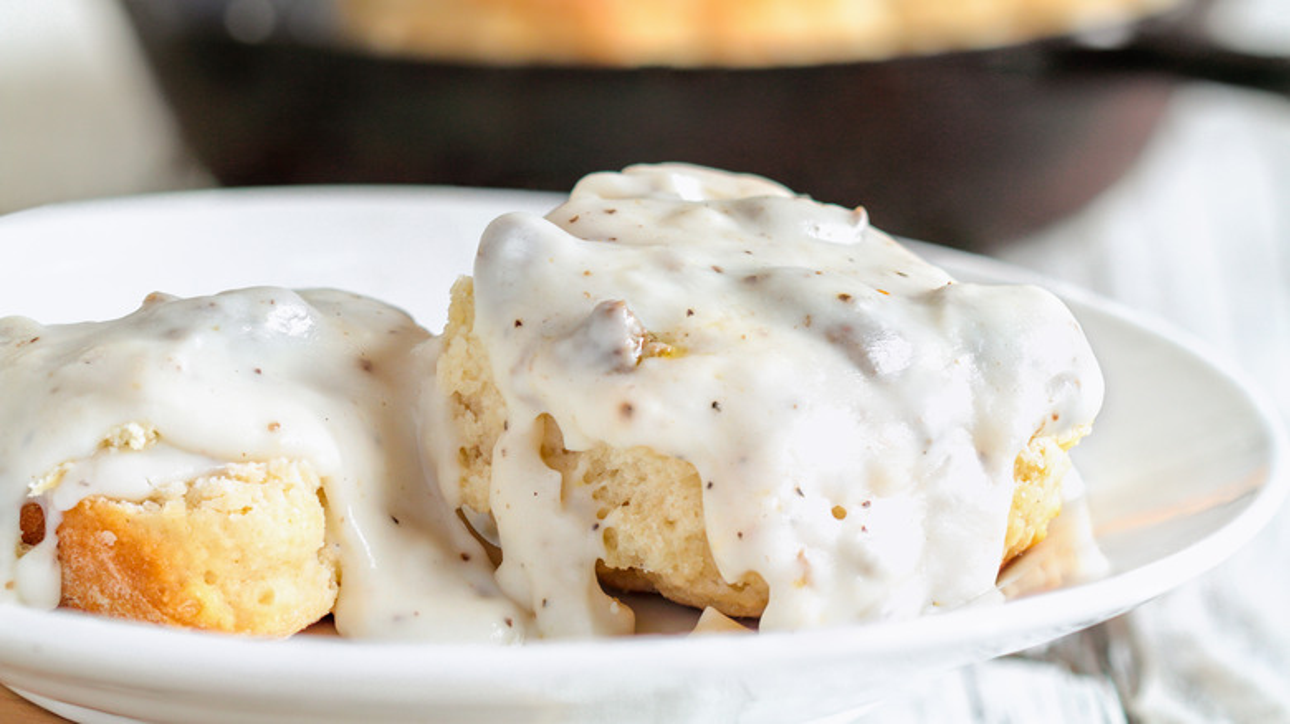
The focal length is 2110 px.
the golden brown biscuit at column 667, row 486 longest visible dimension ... 7 centimetres
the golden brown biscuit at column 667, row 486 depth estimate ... 25 centimetres
